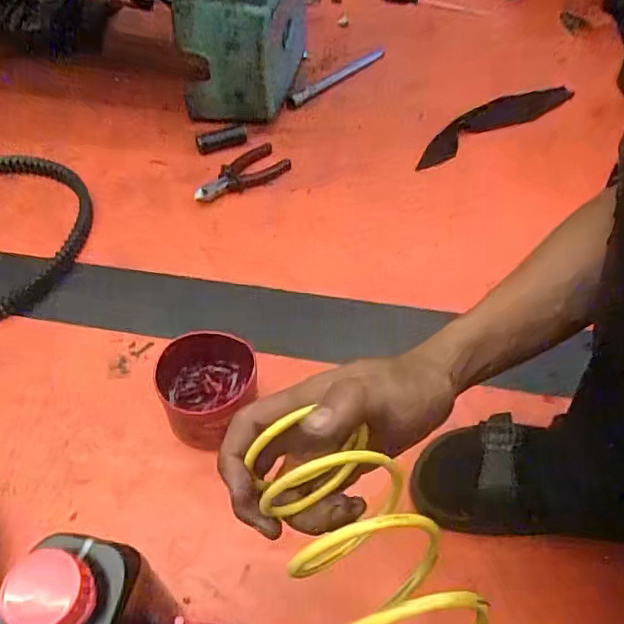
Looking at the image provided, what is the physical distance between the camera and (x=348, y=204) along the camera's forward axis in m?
0.897

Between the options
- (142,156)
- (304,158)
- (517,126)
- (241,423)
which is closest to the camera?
(241,423)

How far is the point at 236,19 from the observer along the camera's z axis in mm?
788

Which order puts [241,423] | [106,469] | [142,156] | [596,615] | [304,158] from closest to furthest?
[241,423] < [596,615] < [106,469] < [142,156] < [304,158]

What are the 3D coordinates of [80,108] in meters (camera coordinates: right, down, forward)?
(-0.440, -0.385, 1.063)

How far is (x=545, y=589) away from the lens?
0.501 m

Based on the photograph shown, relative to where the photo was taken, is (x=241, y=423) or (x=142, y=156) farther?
(x=142, y=156)

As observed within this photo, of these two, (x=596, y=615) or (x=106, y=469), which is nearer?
(x=596, y=615)

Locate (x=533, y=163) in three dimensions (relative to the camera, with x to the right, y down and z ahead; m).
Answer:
(0.404, -0.272, 1.064)

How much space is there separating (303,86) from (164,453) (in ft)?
2.251

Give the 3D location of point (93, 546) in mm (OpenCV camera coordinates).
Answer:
(-131, 139, 325)

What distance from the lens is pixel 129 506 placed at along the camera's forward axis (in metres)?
0.534

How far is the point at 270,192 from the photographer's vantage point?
0.838 m

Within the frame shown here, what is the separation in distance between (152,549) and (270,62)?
2.656 ft

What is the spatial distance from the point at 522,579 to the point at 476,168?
2.286 feet

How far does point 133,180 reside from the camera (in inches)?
30.93

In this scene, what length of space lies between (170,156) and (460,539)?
649 mm

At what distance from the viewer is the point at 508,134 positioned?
994 mm

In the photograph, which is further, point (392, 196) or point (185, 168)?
point (392, 196)

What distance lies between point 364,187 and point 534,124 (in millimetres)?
333

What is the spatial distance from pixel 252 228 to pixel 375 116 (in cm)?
48.2

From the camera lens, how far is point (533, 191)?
1.095 m

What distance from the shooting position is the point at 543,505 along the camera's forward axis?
1.712 ft
